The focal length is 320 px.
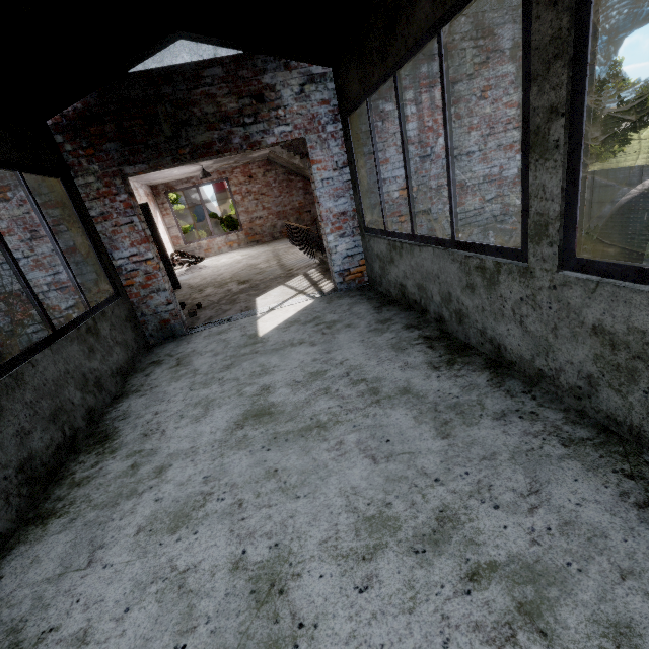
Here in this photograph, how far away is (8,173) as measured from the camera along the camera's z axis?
12.4 feet

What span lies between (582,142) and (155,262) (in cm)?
457

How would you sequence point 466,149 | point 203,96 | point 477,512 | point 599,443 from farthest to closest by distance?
1. point 466,149
2. point 203,96
3. point 599,443
4. point 477,512

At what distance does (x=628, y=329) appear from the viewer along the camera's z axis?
151 centimetres

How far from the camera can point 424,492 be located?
1.64 metres

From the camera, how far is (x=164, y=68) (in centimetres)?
379

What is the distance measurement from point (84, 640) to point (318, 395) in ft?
5.75

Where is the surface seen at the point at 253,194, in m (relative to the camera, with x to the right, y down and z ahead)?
(-3.04, -5.54, 13.80)

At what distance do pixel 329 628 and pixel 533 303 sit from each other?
197cm

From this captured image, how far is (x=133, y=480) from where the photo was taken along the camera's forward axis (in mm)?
2189

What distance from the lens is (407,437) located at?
2.00m

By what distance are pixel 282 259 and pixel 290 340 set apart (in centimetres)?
593

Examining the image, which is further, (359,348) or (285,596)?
(359,348)

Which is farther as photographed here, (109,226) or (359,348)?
(109,226)

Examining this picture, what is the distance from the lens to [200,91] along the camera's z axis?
12.9 ft

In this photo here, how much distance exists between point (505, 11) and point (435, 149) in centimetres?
188

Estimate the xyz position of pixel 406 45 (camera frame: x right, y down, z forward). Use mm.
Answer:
(634, -2171, 2521)

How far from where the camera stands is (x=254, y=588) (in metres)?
1.40

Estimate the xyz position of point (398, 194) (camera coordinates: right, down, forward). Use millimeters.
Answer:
(1101, -1951, 4859)

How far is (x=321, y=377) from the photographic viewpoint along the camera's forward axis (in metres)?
2.87

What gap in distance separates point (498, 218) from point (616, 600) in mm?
5360

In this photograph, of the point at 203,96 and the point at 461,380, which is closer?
the point at 461,380

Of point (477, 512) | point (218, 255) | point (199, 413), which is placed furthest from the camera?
point (218, 255)
